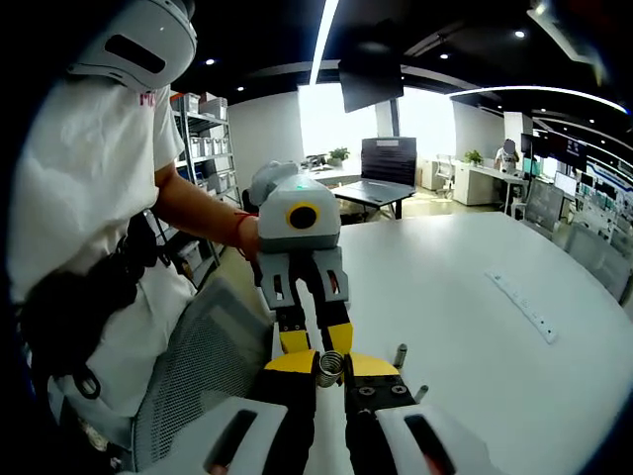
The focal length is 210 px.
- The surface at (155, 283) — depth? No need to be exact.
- 0.2 metres
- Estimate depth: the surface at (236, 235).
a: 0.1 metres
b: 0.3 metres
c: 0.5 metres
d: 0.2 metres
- b: 0.3 metres
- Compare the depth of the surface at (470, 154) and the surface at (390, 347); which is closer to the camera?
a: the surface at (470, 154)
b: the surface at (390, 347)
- b: the surface at (390, 347)
